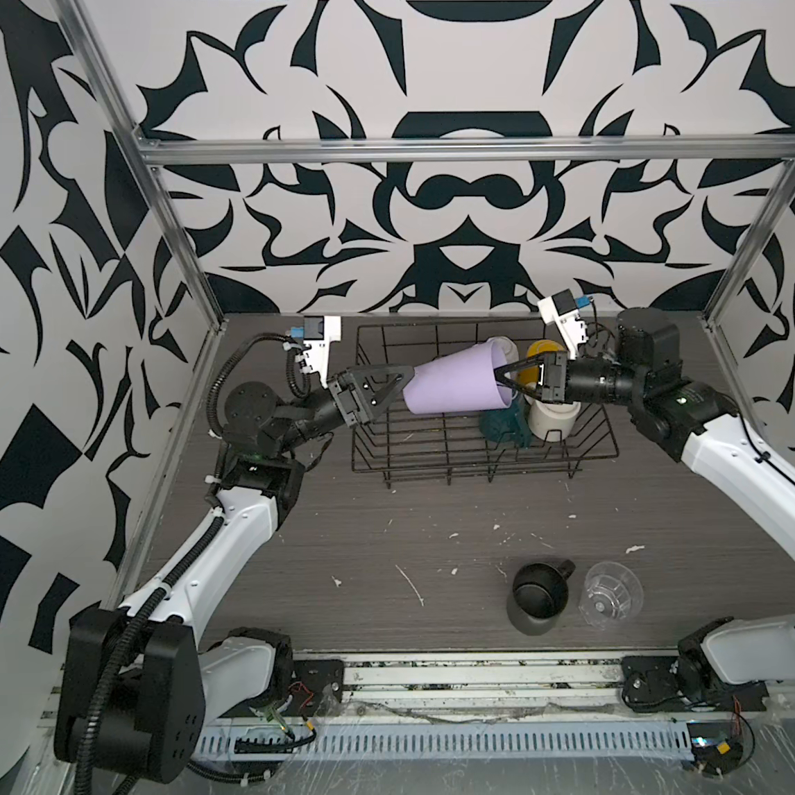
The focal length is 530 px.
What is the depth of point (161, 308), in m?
1.07
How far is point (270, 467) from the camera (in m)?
0.62
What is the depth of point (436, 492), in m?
0.96
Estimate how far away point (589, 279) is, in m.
1.22
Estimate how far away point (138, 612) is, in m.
0.42
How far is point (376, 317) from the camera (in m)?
1.26
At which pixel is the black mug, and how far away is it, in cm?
(539, 592), 83.5 cm
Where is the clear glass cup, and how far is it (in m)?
(612, 595), 0.832 m
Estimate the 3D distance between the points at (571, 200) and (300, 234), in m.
0.57
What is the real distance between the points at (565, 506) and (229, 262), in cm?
87.0
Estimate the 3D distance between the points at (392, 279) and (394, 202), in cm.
20.0
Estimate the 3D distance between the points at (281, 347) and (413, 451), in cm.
43.0
